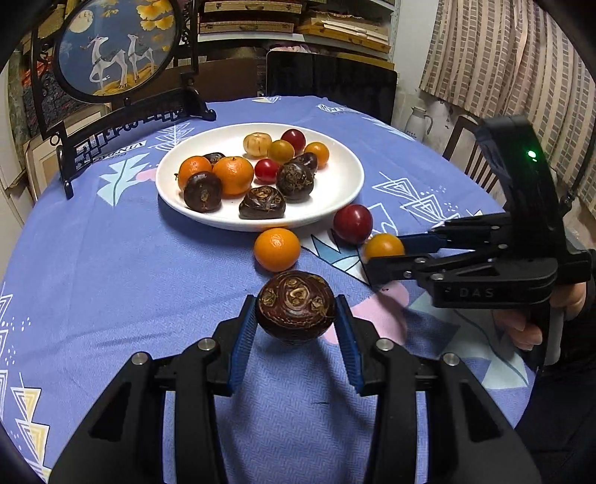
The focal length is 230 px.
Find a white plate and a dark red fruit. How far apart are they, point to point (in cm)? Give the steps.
White plate: at (338, 184), depth ≈ 27.9 cm
Dark red fruit: at (352, 222), depth ≈ 20.1 cm
Gap in the image plane ≈ 5.7 cm
Depth gap = 27.9 - 20.1 = 7.8 cm
Total distance = √(gap in the image plane² + depth gap²) = √(5.7² + 7.8²) = 9.7 cm
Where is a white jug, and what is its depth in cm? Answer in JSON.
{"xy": [417, 123], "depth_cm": 119.5}
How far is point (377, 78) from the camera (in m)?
1.20
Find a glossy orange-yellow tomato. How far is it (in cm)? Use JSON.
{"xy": [321, 152], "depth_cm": 29.1}
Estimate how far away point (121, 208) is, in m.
0.23
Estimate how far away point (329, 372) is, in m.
0.14
